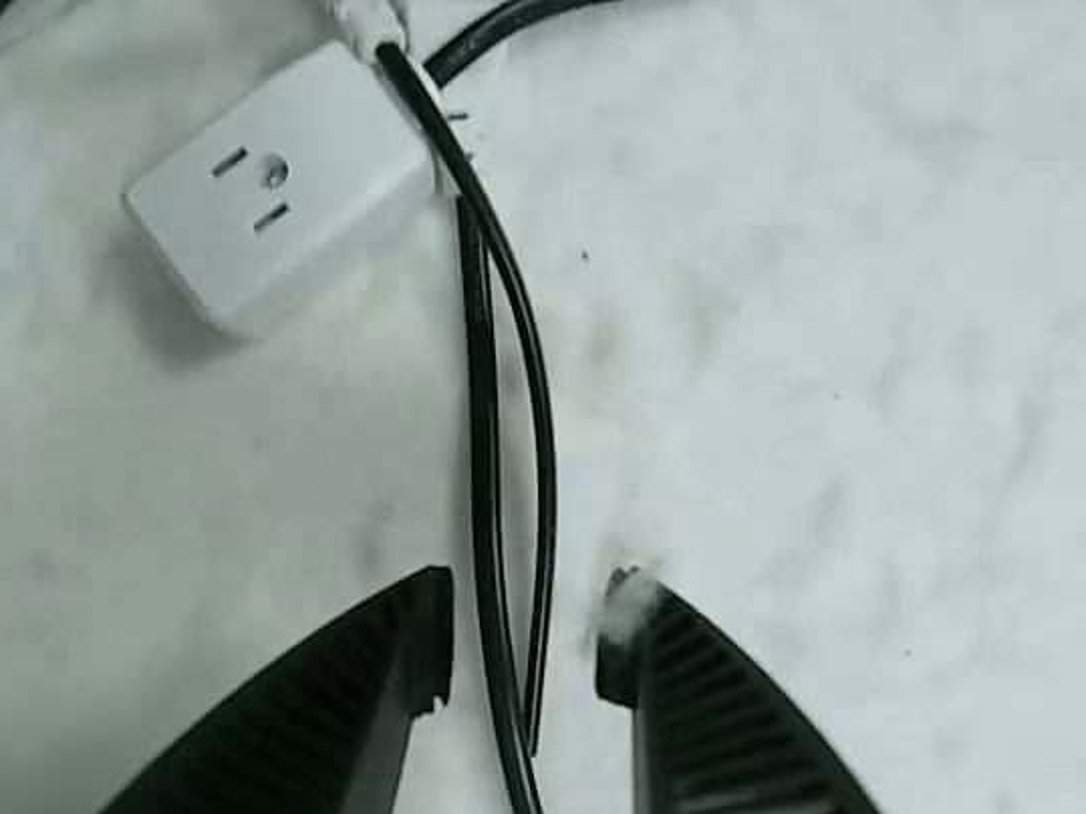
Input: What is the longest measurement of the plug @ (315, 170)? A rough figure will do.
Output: 48mm
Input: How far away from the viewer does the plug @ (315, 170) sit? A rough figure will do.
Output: 156mm
